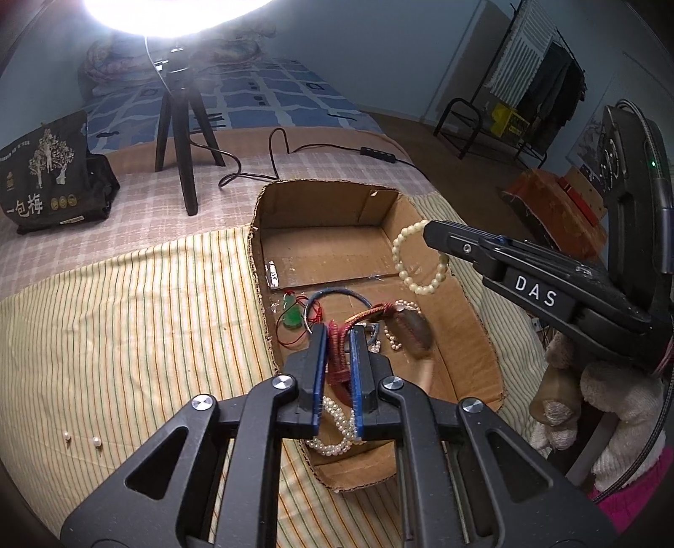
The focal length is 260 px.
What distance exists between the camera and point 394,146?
1.785 feet

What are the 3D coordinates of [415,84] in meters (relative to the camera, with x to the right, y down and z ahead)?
(0.575, -1.342, 1.509)

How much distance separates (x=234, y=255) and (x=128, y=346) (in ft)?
0.471

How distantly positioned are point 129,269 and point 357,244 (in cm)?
25.7

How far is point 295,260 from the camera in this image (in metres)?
0.263

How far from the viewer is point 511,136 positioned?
62.50 inches

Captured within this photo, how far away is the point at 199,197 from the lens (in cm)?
29.6

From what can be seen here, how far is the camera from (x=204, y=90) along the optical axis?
0.573 metres

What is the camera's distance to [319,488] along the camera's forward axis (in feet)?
0.482

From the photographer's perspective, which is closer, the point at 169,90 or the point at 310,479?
the point at 310,479

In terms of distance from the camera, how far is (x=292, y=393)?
0.076m

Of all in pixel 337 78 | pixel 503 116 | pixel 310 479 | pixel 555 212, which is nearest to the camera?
pixel 310 479

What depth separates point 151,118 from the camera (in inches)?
16.42

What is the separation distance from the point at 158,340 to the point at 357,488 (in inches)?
7.66

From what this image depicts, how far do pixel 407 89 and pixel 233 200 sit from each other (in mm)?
1846

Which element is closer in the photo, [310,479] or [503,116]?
[310,479]

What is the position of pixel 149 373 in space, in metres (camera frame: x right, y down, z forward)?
(-0.158, 0.090, 0.162)

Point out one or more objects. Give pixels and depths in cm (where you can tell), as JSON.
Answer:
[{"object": "pearl strand", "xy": [341, 424]}, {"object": "blue bangle", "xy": [337, 291]}, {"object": "green pendant", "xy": [291, 314], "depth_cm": 22.8}, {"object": "cream bead bracelet", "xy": [415, 264]}, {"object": "open cardboard box", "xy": [261, 236]}, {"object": "black bag", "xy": [46, 169]}]
